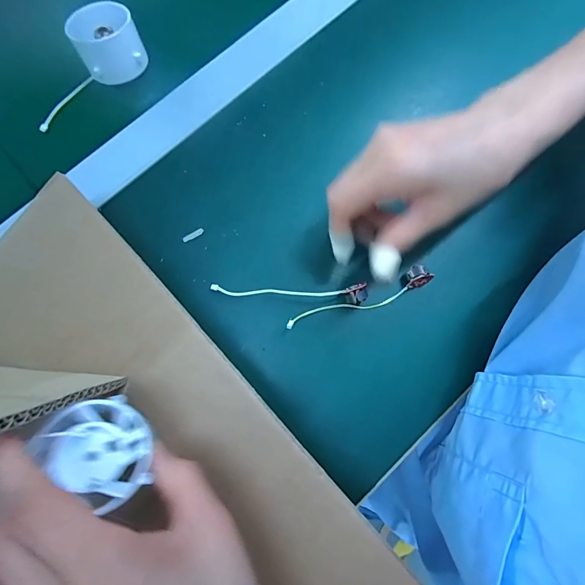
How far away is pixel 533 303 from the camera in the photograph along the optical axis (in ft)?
0.717

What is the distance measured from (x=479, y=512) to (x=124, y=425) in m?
0.188

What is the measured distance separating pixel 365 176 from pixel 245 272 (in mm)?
118

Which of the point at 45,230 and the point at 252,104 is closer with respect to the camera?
the point at 45,230

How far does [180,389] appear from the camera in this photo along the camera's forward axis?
21.0 centimetres

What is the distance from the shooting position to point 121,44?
28.1cm

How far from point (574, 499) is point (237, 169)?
0.944ft

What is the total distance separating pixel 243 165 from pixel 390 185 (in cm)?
14.4

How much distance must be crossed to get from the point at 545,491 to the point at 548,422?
0.031 m

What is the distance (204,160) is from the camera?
29.4 centimetres

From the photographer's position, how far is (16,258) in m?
0.235

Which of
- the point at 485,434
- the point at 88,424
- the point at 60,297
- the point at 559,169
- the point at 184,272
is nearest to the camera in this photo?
the point at 88,424

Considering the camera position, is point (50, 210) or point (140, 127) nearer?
point (50, 210)

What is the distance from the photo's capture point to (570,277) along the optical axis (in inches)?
7.61

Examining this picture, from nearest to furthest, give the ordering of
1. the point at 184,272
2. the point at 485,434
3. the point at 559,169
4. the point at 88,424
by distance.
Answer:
the point at 88,424
the point at 485,434
the point at 184,272
the point at 559,169

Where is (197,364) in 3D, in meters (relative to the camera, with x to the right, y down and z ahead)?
(-0.055, 0.042, 0.211)

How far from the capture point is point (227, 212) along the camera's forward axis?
0.290m

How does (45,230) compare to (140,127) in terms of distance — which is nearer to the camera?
(45,230)

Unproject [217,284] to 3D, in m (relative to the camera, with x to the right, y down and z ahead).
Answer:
(-0.057, -0.006, 0.275)

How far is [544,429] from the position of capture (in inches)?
6.90

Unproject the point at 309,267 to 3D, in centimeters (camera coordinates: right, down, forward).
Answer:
(1.3, -1.9, 27.8)

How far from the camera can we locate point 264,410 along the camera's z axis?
0.204 meters

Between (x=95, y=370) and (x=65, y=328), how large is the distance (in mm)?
35
